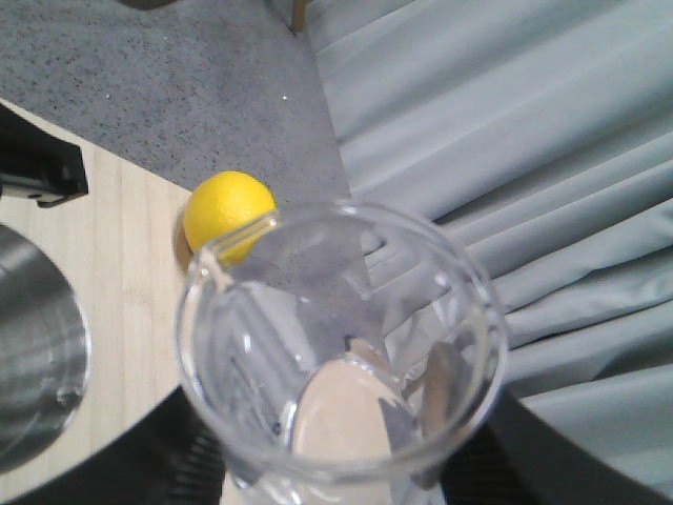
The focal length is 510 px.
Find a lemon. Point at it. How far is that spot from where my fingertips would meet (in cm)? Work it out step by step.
Where the fingertips would meet: pixel (343, 380), depth ≈ 11.7 cm
Lemon: pixel (229, 199), depth ≈ 34.2 cm
Ahead = object depth - fingertip depth = 34.2 - 11.7 = 22.5 cm
Right of the fingertips ≈ -7.4 cm
Down from the fingertips ≈ -6.0 cm
Total distance = √(ahead² + right² + down²) = √(22.5² + (-7.4)² + (-6.0)²) = 24.4 cm
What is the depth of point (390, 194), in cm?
72.4
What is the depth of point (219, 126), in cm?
50.7
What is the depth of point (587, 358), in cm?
53.4
